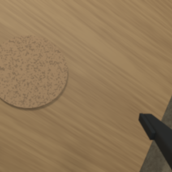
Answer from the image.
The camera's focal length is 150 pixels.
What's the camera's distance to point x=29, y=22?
8.3 in.
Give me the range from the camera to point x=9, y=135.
7.2 in.
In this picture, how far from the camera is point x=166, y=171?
21.0 in.
